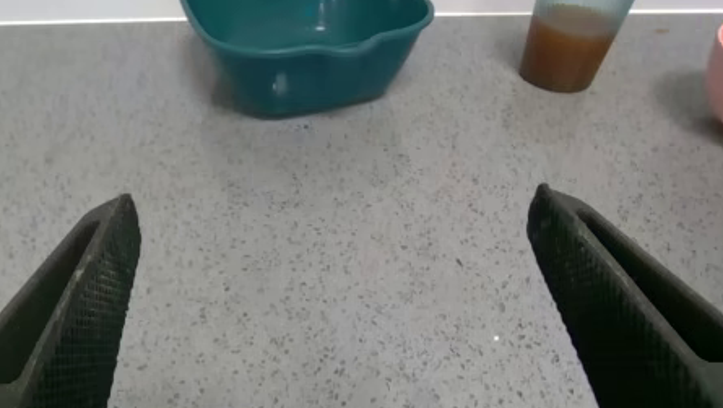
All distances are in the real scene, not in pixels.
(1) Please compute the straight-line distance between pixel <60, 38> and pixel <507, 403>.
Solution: 58.6 cm
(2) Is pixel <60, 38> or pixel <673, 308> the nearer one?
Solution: Pixel <673, 308>
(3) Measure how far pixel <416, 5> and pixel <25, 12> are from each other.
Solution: 46.0 cm
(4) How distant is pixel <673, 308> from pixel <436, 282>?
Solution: 26.3 cm
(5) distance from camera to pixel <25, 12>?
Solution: 58.7 cm
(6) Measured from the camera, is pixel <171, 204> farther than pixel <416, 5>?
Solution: No
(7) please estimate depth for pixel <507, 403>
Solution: 29.0 cm
